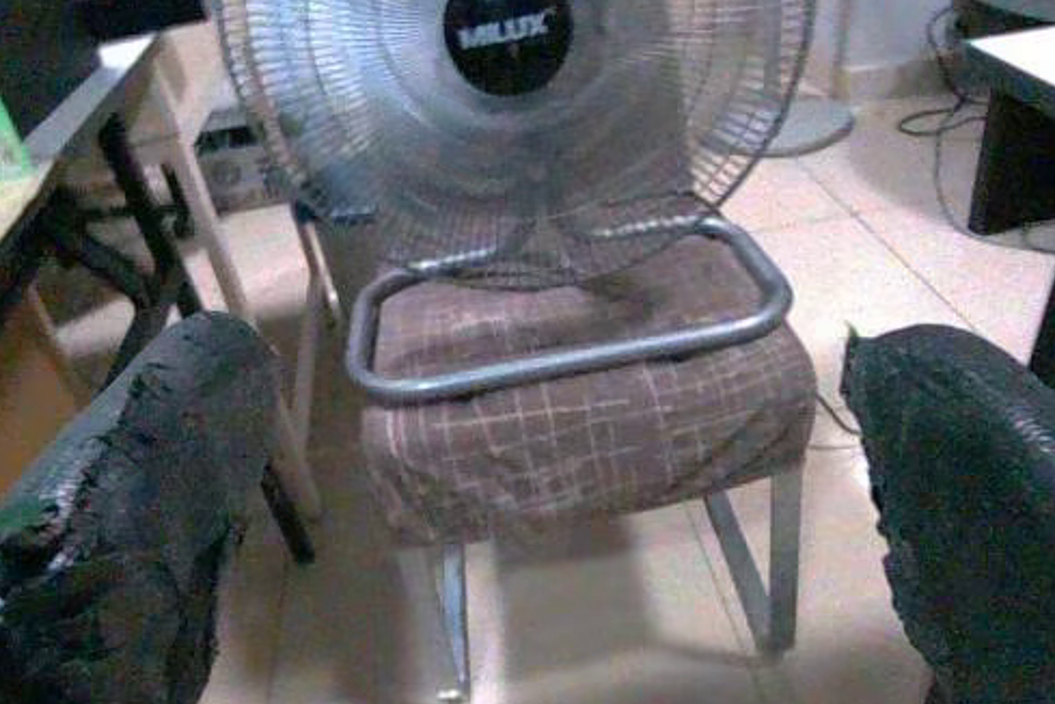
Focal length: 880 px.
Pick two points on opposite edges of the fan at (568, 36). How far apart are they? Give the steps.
Real size ≈ 44.0 cm
Edges: (223, 36), (807, 36)
Size in pixels = 807 - 223 = 584 px
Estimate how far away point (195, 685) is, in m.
0.078
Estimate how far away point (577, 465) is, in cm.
71.4
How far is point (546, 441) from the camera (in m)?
0.705
